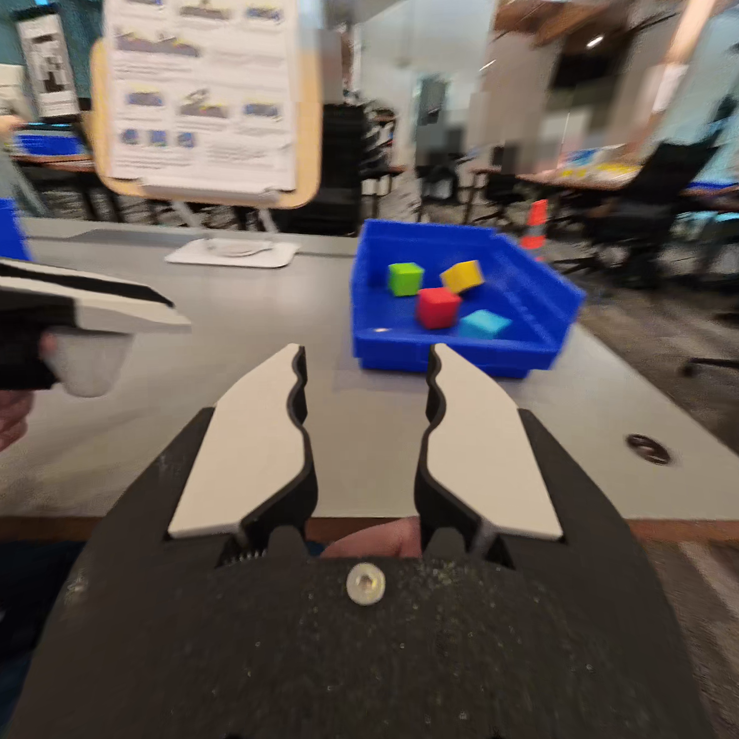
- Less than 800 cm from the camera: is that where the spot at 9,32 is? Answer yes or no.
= yes
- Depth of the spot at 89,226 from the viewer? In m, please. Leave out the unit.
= 0.745
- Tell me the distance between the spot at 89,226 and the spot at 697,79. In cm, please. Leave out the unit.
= 775.1
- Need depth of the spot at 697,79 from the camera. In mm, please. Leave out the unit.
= 4559
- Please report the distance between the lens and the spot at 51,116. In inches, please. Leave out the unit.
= 44.8
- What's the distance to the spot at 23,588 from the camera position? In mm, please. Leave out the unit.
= 235
